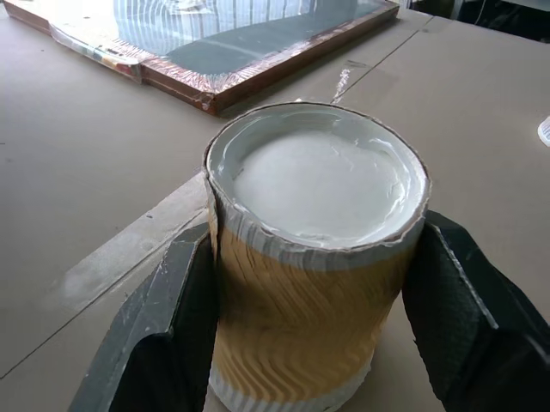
The point at (200, 257) vs the point at (281, 107), which is nearer the lens?
Options: the point at (200, 257) | the point at (281, 107)
Answer: the point at (200, 257)
Compare the depth of the point at (141, 121) and the point at (255, 386); which is closer to the camera?
Options: the point at (255, 386) | the point at (141, 121)
Answer: the point at (255, 386)
Can you tell how far the point at (249, 131) is from the camera?
Options: 14.4 cm | 9.5 cm | 21.9 cm | 6.2 cm
Answer: 9.5 cm
How far from the camera would you say the point at (280, 398) is?
Options: 9.4 cm | 4.7 cm
Answer: 9.4 cm
What's the camera's distance to the point at (315, 205)?
Options: 13.5 cm | 7.8 cm | 40.1 cm | 23.2 cm
Answer: 7.8 cm
Could you work out the distance between the point at (280, 398) and the point at (255, 386), in cm?
Answer: 0.8 cm.
